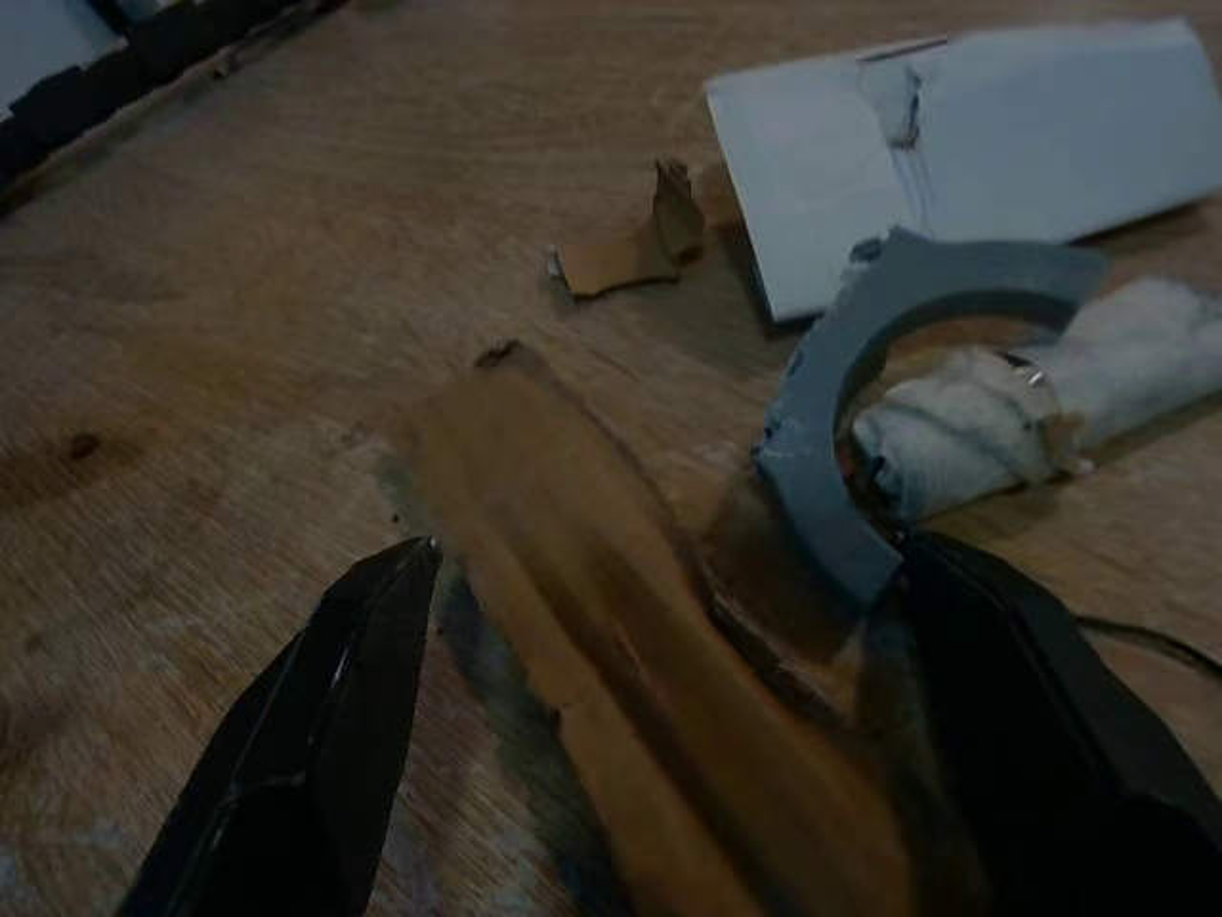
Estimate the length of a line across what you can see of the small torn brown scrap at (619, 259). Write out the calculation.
Physical size: about 3.0 cm
Edge pixels: (578, 295), (693, 197)
Size in pixels = sqrt((693 - 578)^2 + (295 - 197)^2) = 151 px
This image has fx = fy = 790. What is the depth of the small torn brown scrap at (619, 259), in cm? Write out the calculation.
Depth = focal length * physical size / size in pixels = 790 * 3.0 / 151 = 15.7 cm
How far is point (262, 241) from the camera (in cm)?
22.0
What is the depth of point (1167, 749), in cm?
6.6
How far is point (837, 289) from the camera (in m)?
0.124
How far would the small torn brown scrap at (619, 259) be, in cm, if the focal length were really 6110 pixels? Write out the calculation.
Depth = focal length * physical size / size in pixels = 6110 * 3.0 / 151 = 121.4 cm
